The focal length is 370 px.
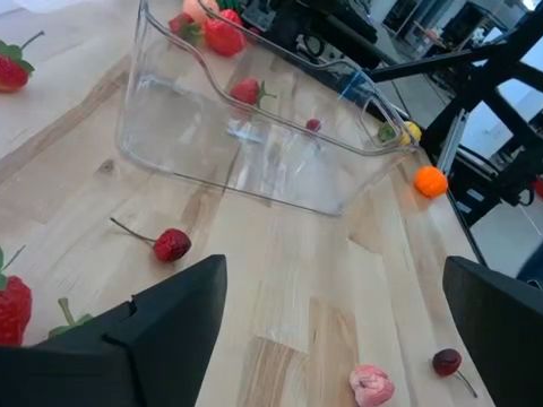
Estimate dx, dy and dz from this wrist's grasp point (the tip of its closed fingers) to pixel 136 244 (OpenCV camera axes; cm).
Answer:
(-9.1, 0.2, 9.4)

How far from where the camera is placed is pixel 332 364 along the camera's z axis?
21.3 centimetres

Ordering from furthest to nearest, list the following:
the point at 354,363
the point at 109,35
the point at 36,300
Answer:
1. the point at 109,35
2. the point at 354,363
3. the point at 36,300

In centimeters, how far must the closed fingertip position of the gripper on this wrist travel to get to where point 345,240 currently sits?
19.1

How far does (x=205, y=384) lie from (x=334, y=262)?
5.17 inches

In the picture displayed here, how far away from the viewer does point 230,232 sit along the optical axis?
24.0 cm

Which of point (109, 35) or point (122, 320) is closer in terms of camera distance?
point (122, 320)

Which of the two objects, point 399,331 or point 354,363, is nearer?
point 354,363

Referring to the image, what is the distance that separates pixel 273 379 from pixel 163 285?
0.431 feet

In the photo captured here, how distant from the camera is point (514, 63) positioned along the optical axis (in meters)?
0.622

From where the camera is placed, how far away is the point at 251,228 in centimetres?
25.2

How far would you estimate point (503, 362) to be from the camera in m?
0.076

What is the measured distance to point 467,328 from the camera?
0.292 feet

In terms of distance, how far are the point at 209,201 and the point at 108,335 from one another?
187 millimetres

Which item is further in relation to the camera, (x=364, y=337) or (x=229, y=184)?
(x=229, y=184)

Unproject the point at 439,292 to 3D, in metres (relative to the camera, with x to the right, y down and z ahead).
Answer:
(0.150, 0.079, 0.314)

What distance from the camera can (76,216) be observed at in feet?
0.644

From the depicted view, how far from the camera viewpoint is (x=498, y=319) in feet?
0.253

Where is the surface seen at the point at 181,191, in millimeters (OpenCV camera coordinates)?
(-57, -8, 242)

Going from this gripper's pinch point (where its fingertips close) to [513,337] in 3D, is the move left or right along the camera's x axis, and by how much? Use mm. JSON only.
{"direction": "right", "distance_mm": 31}

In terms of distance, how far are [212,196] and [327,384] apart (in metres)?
0.138

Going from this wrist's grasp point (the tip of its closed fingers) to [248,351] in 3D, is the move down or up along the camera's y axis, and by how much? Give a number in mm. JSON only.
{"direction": "down", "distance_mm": 58}

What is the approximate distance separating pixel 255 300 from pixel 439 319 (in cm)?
17.0

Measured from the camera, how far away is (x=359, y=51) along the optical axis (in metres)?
0.694

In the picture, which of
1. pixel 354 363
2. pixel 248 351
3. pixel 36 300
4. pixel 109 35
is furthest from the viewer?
pixel 109 35

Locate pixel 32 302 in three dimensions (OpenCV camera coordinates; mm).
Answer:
(-98, 41, 159)
